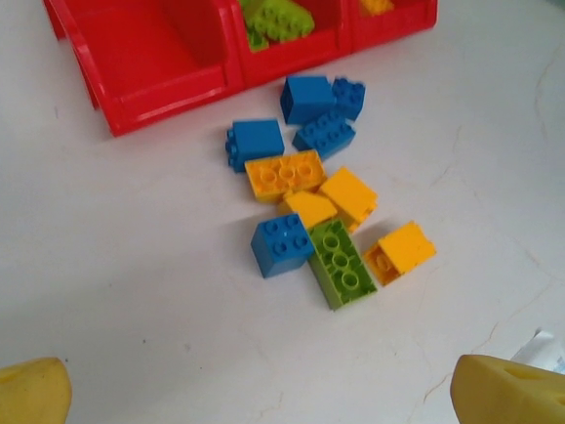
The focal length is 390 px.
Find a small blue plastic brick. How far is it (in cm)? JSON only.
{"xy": [282, 244], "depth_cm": 26.6}
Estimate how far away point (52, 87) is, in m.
0.337
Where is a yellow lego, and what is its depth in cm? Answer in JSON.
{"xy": [275, 176], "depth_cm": 30.7}
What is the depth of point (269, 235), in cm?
26.8
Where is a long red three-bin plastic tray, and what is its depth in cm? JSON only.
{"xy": [156, 59], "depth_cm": 36.3}
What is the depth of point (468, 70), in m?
0.430
